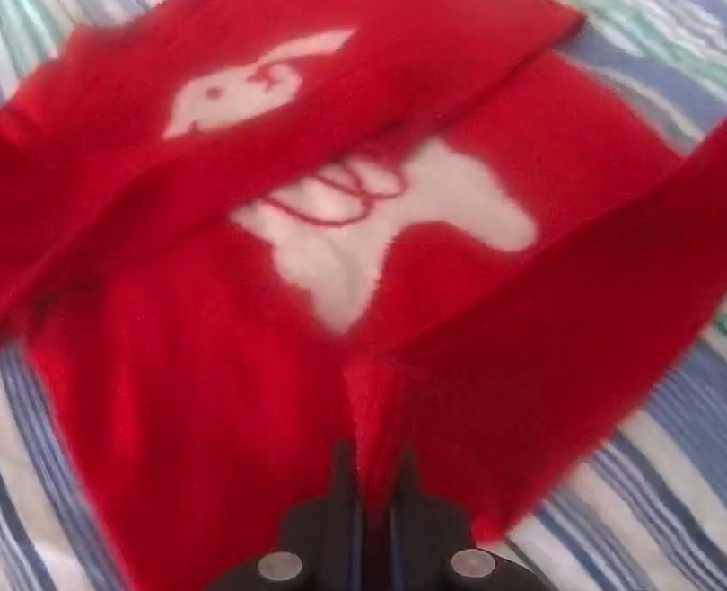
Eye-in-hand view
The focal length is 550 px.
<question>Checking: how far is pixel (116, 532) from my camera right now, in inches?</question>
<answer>6.9</answer>
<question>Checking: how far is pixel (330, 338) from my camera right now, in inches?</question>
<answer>8.6</answer>
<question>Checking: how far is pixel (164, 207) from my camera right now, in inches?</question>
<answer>10.1</answer>
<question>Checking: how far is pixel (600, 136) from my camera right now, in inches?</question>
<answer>11.4</answer>
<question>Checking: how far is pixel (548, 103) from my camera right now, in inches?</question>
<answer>12.0</answer>
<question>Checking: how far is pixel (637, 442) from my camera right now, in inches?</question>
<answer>7.9</answer>
